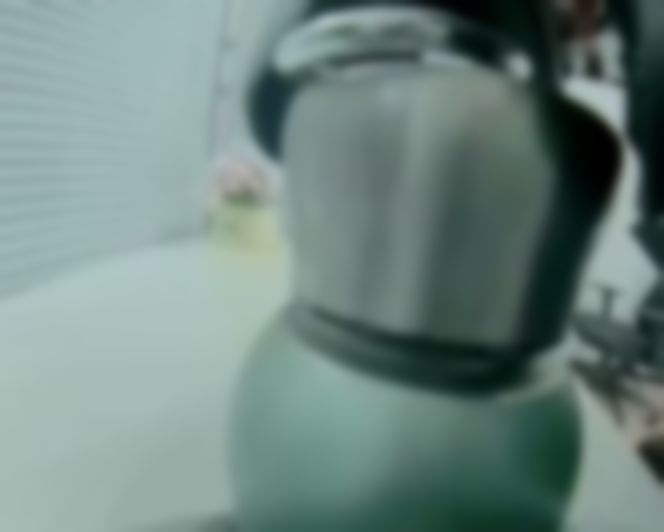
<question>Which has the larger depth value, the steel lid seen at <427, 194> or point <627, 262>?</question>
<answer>point <627, 262></answer>
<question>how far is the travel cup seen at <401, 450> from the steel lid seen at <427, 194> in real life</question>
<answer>~40 millimeters</answer>
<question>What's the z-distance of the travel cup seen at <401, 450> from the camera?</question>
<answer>~49 millimeters</answer>
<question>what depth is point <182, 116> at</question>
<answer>~660 millimeters</answer>
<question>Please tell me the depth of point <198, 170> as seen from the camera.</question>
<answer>~741 millimeters</answer>
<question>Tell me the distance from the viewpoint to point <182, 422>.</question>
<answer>~175 millimeters</answer>
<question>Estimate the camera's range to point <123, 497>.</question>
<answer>~119 millimeters</answer>
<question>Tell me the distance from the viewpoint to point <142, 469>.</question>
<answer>~137 millimeters</answer>
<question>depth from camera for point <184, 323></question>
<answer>~309 millimeters</answer>
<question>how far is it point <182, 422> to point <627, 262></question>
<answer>~2251 millimeters</answer>
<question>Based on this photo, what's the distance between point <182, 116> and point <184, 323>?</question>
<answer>~508 millimeters</answer>
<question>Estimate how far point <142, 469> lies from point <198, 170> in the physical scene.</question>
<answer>~696 millimeters</answer>
